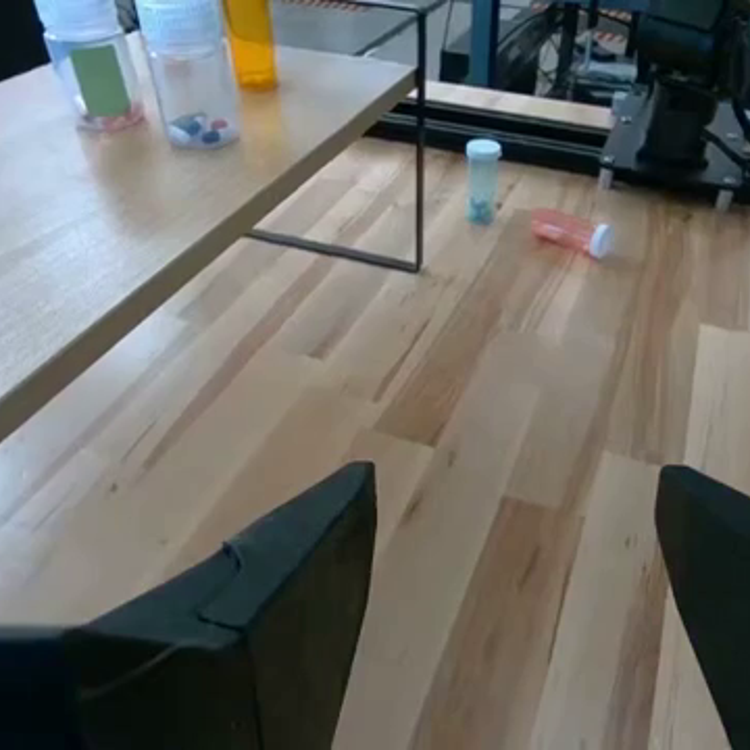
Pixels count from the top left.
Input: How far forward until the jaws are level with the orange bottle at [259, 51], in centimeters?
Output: 30.6 cm
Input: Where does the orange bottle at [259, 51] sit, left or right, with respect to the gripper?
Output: Left
